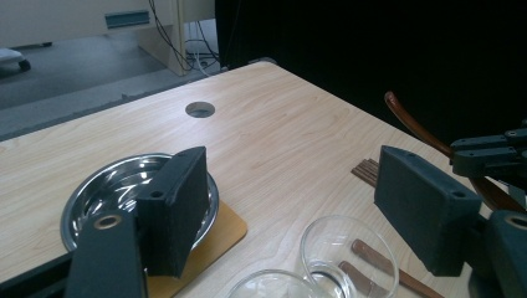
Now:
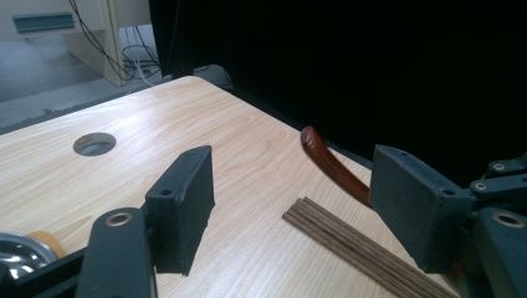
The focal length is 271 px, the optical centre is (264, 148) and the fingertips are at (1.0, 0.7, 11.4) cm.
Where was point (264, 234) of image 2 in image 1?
[337, 182]
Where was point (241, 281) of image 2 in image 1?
[322, 210]
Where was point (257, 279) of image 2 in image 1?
[335, 210]
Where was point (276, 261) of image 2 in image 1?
[349, 201]
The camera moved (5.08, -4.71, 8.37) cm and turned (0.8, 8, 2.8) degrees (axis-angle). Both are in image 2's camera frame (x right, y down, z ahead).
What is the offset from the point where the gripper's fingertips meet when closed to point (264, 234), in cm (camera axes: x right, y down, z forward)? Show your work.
Same point in image 1: (337, 182)
Lens distortion: small
Without the rotation = (337, 182) rotated by (-0.8, -8, -2.8) degrees = (299, 182)
Shift in y = 182 - 234 = -52 px
Pixels from centre = 182 - 148 = 34 px
Depth = (focal length * move down - pixels from centre * move ahead) / shift = (271 * (-4.71) - 34 * 8.37) / (-52) = (-1276.41 - 284.58) / (-52) = -1560.99 / (-52) = 30.0 cm
Right of the camera = (x - centre x) * depth / focal length = (264 - 264) * 30.0 / 271 = 0.0 cm
Down from the camera = (y - centre y) * depth / focal length = (234 - 148) * 30.0 / 271 = 9.5 cm
Offset = (right, down, depth) - fingertips = (0.0, 9.5, 30.0) - (1.0, 0.7, 11.4) = (-1.0, 8.8, 18.6) cm
If I closed now, would that point be between the fingertips? no
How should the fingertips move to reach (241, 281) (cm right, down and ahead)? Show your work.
Same point in image 1: (322, 210)
Lens distortion: small
Without the rotation = (322, 210) rotated by (-0.8, -8, -2.8) degrees = (286, 211)
Shift in y = 211 - 281 = -70 px
Pixels from centre = 211 - 148 = 63 px
Depth = (focal length * move down - pixels from centre * move ahead) / shift = (271 * (-4.71) - 63 * 8.37) / (-70) = (-1276.41 - 527.31) / (-70) = -1803.72 / (-70) = 25.8 cm
Right of the camera = (x - centre x) * depth / focal length = (241 - 264) * 25.8 / 271 = -2.2 cm
Down from the camera = (y - centre y) * depth / focal length = (281 - 148) * 25.8 / 271 = 12.7 cm
Offset = (right, down, depth) - fingertips = (-2.2, 12.7, 25.8) - (1.0, 0.7, 11.4) = (-3.2, 12.0, 14.4) cm
If I closed now, would that point be between the fingertips? no
